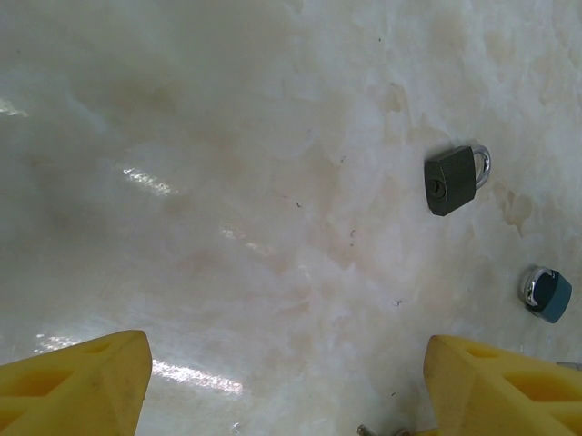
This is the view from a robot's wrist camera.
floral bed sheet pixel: Not in frame
dark padlock pixel: [454, 180]
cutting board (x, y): Not visible
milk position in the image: Not visible
L/R offset from the gripper to the blue padlock at [546, 293]: Right: 8.1 inches
